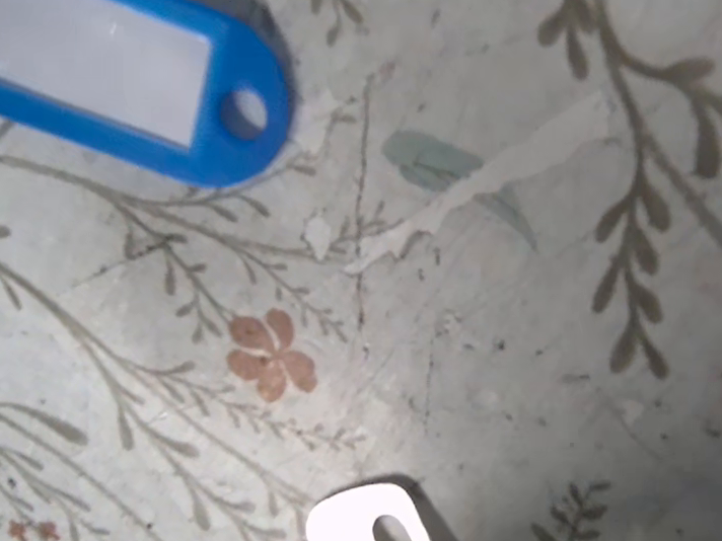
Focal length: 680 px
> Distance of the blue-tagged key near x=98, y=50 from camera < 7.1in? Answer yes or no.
Yes.
